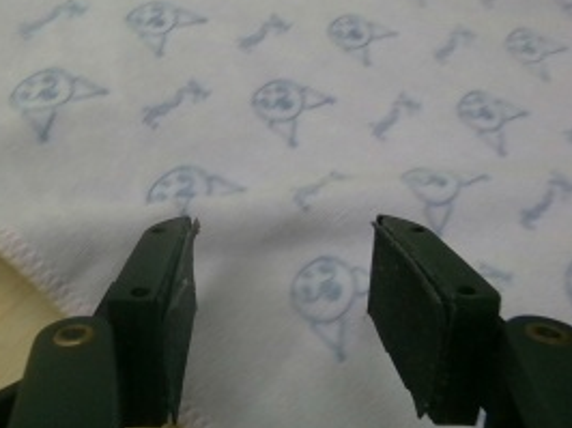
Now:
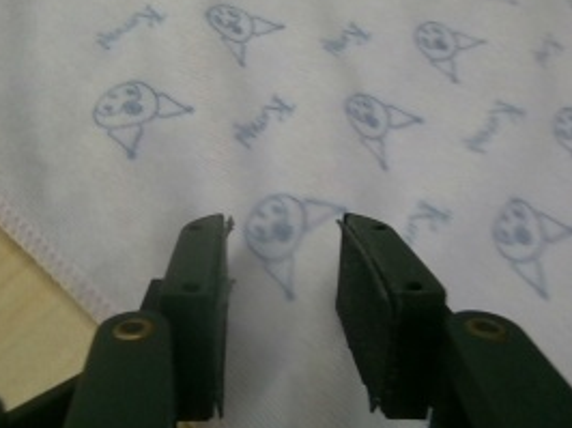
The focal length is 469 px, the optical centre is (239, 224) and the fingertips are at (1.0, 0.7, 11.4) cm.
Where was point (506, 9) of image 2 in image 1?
[420, 4]
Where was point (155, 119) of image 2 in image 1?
[69, 101]
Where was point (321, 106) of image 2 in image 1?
[235, 90]
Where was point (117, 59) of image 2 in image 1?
[36, 48]
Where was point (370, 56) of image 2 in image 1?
[288, 45]
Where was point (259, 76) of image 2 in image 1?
[175, 62]
